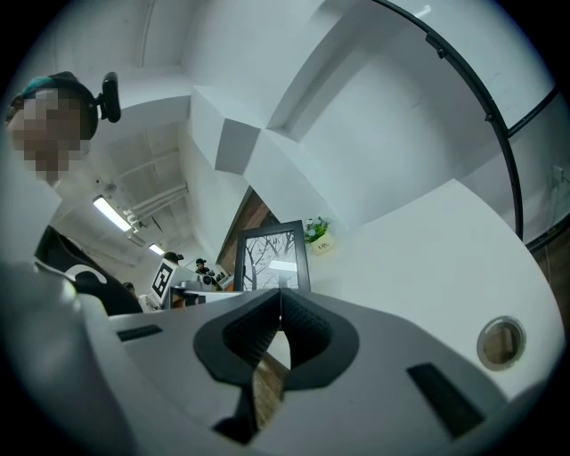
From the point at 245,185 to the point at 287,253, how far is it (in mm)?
1083

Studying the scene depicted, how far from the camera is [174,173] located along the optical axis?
2.143 m

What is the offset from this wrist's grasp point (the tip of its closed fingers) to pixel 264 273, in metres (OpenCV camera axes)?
(-0.022, 0.016, 0.076)

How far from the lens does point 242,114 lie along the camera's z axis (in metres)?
0.619

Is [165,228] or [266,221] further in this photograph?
[165,228]

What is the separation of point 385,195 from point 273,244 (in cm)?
69.9

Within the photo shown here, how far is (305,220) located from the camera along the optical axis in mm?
810

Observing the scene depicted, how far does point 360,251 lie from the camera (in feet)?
1.407

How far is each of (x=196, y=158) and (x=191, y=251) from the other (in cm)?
421.8

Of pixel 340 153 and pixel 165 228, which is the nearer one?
pixel 340 153

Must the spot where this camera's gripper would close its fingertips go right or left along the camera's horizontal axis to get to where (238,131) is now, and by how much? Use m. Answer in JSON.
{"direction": "left", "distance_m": 0.254}

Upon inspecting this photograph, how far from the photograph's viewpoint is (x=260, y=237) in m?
0.207

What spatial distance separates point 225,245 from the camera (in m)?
2.916

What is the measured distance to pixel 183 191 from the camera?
2411 millimetres

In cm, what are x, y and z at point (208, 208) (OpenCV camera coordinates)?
(-128.0, -26.8, 207.5)

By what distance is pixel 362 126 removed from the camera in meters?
0.501

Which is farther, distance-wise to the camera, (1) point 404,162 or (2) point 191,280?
(1) point 404,162

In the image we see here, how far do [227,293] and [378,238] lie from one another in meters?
0.474

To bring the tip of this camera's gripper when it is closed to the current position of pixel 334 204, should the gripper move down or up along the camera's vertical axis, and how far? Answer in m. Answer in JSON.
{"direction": "up", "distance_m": 0.160}

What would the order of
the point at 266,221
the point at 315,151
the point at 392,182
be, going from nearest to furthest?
the point at 392,182, the point at 315,151, the point at 266,221

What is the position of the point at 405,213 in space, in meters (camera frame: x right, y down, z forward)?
(0.434, -0.041, 0.388)

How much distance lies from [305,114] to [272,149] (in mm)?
284

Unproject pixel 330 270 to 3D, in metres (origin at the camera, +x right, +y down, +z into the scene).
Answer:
(0.168, 0.168, 0.468)

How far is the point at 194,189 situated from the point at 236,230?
1.111 m

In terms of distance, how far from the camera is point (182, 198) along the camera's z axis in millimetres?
2954

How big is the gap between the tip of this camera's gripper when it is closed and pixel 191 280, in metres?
0.182

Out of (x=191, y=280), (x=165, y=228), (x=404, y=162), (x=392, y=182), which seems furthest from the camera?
(x=165, y=228)
